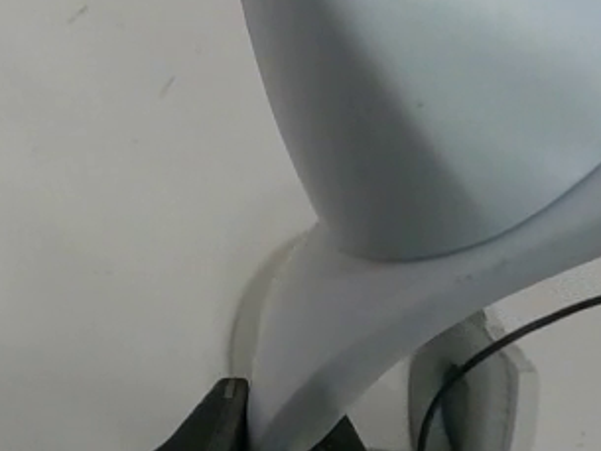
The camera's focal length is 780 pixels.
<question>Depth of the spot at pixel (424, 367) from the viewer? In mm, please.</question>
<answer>530</answer>
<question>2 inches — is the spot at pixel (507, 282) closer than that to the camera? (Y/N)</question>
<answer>N.</answer>
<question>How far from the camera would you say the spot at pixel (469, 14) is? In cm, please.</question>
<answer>8.3</answer>
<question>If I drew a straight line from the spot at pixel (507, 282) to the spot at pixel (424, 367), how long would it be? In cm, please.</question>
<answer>45.7</answer>
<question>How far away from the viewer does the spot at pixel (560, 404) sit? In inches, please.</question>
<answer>24.4</answer>
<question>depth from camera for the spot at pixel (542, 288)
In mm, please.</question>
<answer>633</answer>
